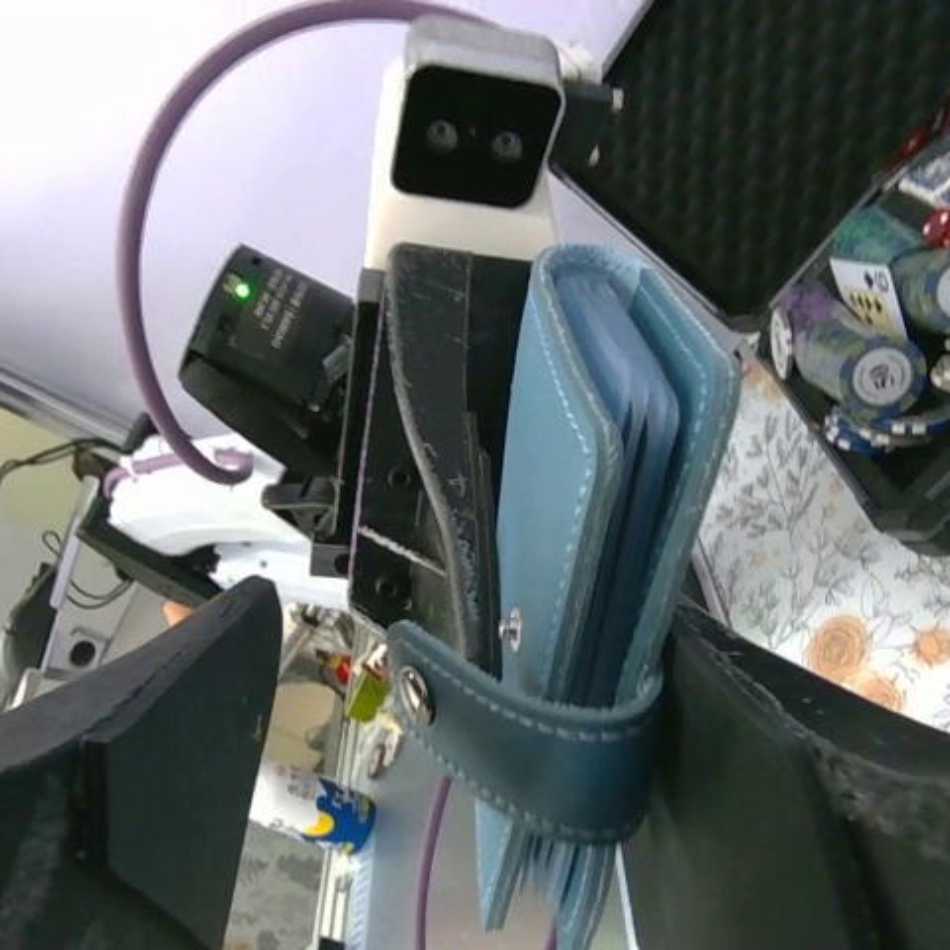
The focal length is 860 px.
The left-right offset of the wallet at pixel (533, 731) with respect to the end effector is 0.012 m to the right.
